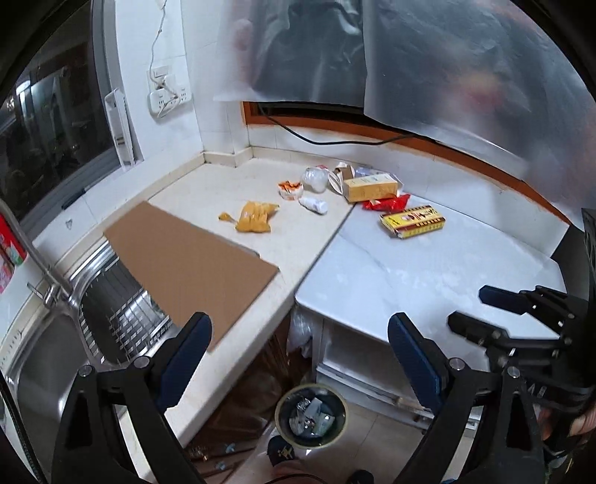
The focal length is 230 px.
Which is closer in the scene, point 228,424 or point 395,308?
point 395,308

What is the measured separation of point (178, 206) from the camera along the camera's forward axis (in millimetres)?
510

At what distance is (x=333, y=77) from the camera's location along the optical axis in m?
0.374

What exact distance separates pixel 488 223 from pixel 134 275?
2.536 ft

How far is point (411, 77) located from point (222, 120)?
0.513 meters

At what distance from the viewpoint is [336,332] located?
396mm

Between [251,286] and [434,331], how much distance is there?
26.5 cm

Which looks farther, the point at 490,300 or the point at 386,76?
the point at 386,76

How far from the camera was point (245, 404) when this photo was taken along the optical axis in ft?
1.247

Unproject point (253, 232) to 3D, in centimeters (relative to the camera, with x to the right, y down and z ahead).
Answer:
(-8.1, -3.4, 41.8)

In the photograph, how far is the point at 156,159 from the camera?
0.545 meters

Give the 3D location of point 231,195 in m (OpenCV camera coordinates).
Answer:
(-0.158, -0.132, 0.525)

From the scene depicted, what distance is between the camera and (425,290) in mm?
310

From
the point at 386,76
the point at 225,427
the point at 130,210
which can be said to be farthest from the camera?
the point at 130,210

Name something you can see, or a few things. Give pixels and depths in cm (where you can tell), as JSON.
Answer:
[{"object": "clear plastic cup", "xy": [315, 179]}, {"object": "faucet", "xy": [37, 261]}, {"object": "white tabletop", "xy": [428, 276], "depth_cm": 32.8}, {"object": "yellow-red flat box", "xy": [412, 220], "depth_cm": 38.8}, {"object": "small white bottle", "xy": [314, 204], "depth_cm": 44.1}, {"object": "black cable", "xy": [335, 143]}]

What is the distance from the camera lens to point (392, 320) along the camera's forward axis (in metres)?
0.102

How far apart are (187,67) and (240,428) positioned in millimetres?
992

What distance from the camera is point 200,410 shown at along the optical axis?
20.2 cm
